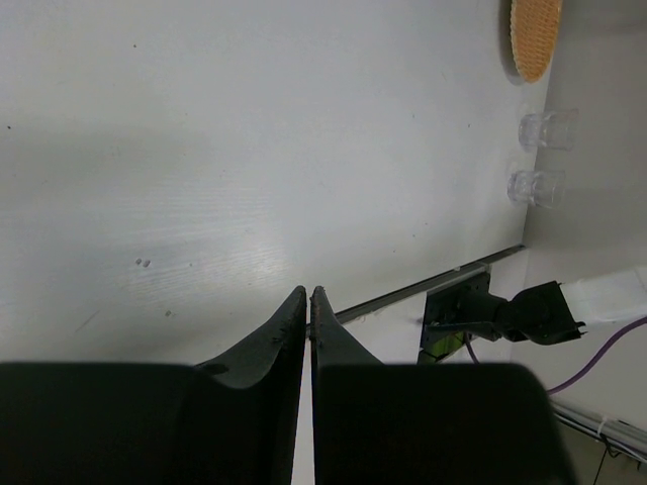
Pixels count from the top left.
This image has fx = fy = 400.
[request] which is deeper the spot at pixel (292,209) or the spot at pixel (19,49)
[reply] I think the spot at pixel (292,209).
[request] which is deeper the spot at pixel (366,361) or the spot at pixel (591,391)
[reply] I think the spot at pixel (591,391).
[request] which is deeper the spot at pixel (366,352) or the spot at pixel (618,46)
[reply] I think the spot at pixel (618,46).
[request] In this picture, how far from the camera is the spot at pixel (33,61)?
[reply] It's 0.185m away.
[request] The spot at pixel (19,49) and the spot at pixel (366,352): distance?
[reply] 0.210m
